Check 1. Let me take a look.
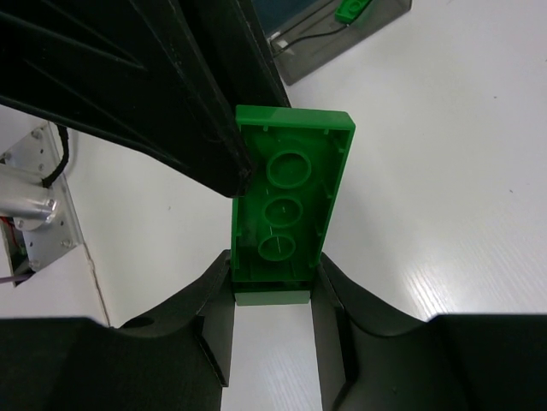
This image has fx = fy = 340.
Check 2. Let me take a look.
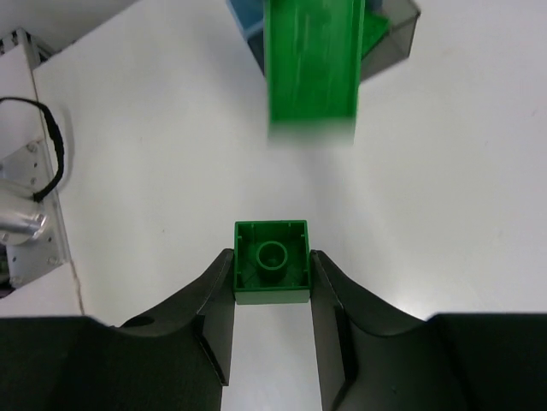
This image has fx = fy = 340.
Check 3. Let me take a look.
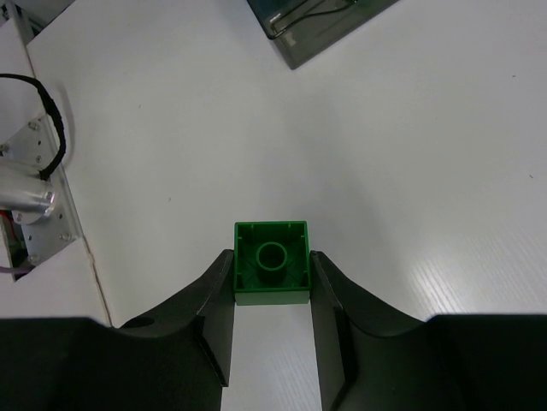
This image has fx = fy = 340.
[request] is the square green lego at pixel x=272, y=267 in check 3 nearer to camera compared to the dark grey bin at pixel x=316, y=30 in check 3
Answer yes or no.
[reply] Yes.
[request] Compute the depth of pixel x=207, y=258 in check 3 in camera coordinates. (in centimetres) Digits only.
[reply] 36.7
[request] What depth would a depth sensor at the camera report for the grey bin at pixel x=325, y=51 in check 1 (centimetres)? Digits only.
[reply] 37.5
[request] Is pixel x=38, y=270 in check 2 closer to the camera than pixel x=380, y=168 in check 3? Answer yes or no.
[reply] No.
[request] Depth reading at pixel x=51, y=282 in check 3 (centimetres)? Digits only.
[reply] 43.3
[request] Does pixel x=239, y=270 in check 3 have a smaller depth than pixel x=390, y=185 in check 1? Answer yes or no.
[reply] Yes.
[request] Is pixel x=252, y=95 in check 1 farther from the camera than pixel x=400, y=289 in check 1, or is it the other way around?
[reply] pixel x=400, y=289 in check 1
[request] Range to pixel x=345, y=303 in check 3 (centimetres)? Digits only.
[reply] 8.7
